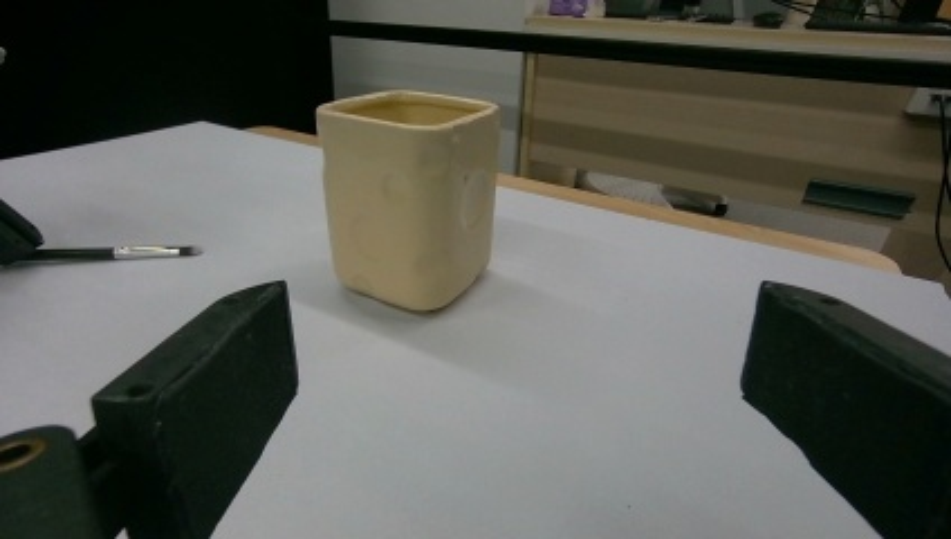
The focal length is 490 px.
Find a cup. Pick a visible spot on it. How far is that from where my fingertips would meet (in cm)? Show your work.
Where the fingertips would meet: at (513, 297), depth ~ 11.2 cm
Cup: at (407, 140), depth ~ 22.8 cm
Ahead = object depth - fingertip depth = 22.8 - 11.2 = 11.6 cm
Right of the fingertips ~ -4.0 cm
Down from the fingertips ~ -6.6 cm
Total distance = sqrt(ahead**2 + right**2 + down**2) = sqrt(11.6**2 + (-4.0)**2 + (-6.6)**2) = 13.9 cm
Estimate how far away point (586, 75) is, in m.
1.396
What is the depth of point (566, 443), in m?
0.203
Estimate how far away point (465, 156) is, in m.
0.248
